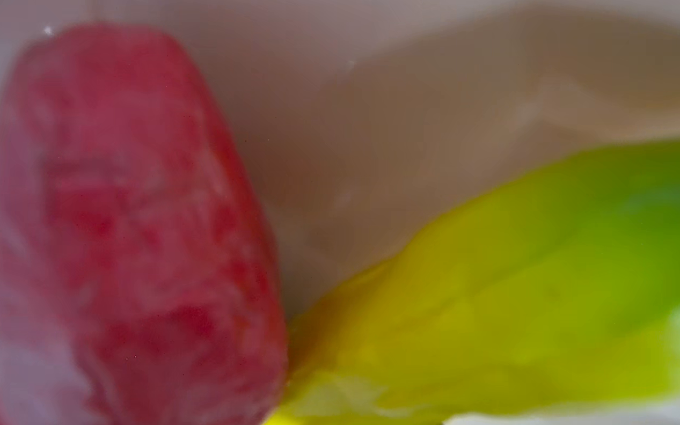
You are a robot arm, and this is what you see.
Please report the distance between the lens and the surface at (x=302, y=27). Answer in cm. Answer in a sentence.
Along the camera's viewing axis, the surface at (x=302, y=27) is 6.3 centimetres out.
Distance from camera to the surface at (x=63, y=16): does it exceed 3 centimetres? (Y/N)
Y
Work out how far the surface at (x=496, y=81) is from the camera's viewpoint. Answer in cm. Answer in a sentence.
Seen from the camera, the surface at (x=496, y=81) lies at a depth of 6.5 centimetres.
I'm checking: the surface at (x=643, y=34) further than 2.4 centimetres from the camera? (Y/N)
Y
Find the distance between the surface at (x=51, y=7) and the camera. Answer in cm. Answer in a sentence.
In this image, the depth of the surface at (x=51, y=7) is roughly 5.9 centimetres.
